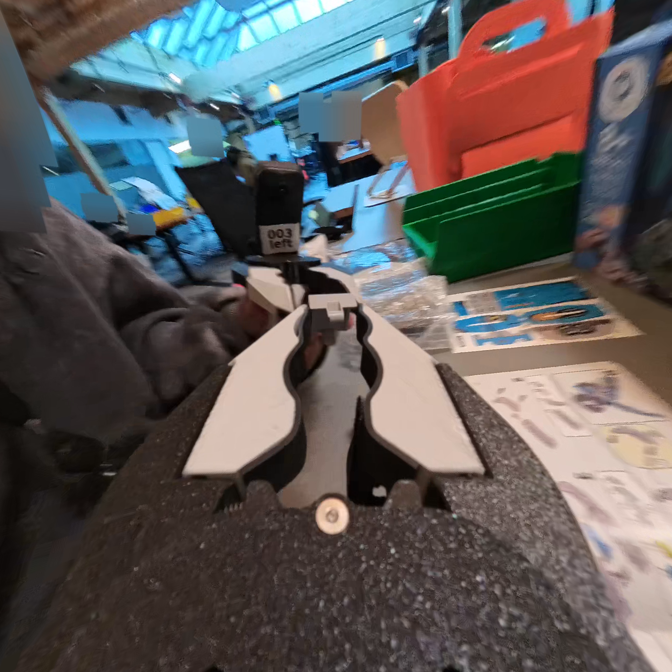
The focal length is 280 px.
Compared with point (247, 386), is point (499, 464) closer to the camera? Reply YES or NO. Answer: YES
Compared with point (9, 270), is point (393, 598) closer to the camera? Reply YES or NO. Answer: YES
Compared with point (671, 562), is point (544, 205) closer to the camera? Reply YES or NO. Answer: NO
So how far away from us is point (170, 488) in this picture? A rough figure will do. Answer: 6 centimetres
Please give distance of point (393, 598) from point (499, 464). A rough figure will do. Answer: 4 centimetres
